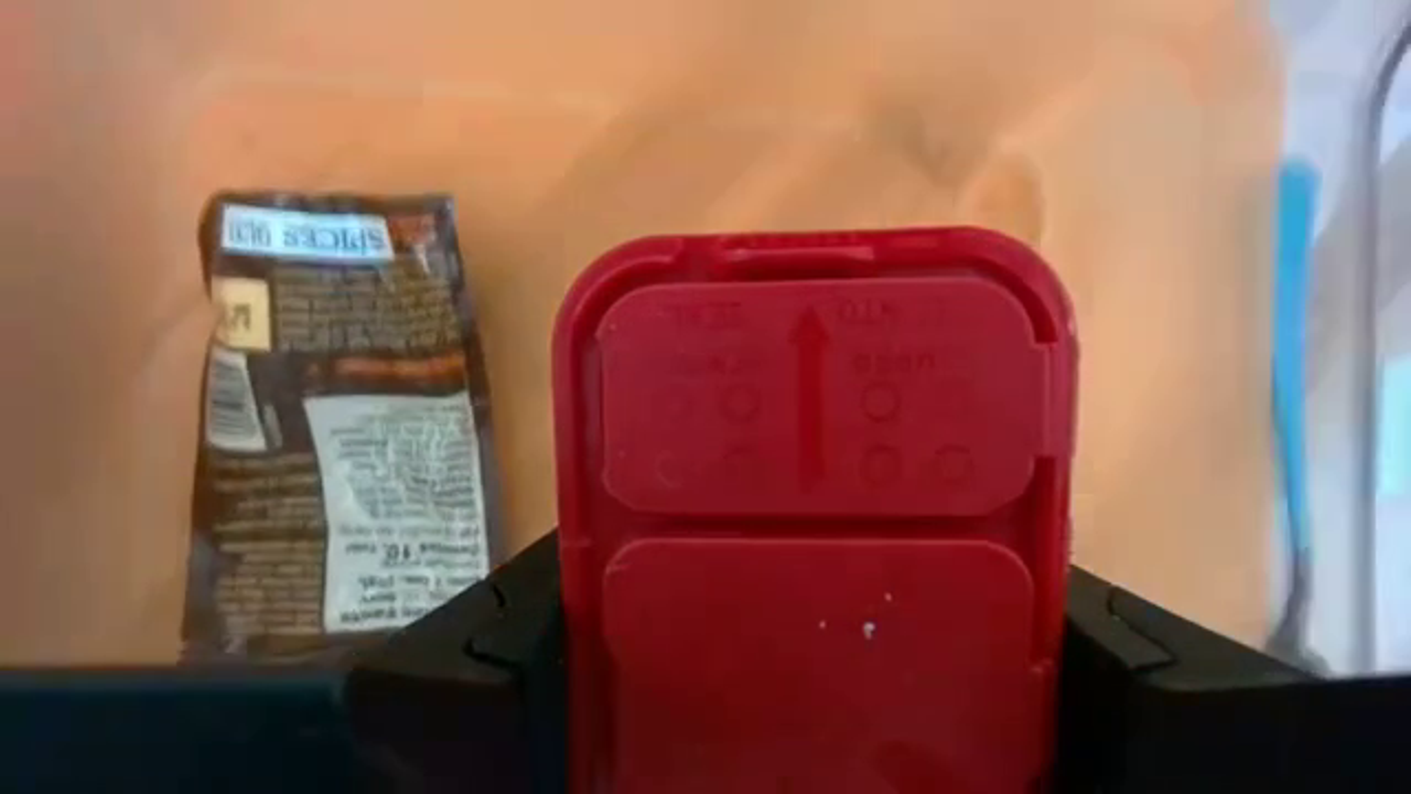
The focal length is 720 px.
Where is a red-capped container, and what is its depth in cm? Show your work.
Location: (814, 519)
Endpoints: (561, 510), (1065, 510)
Span in pixels = 1065 − 561 = 504 px
True span ≈ 4.6 cm
Distance from the camera = focal length × true span ÷ span in pixels = 720 × 4.6 ÷ 504 = 6.6 cm
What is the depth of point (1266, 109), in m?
0.219
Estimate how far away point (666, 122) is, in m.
0.196
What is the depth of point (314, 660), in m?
0.177
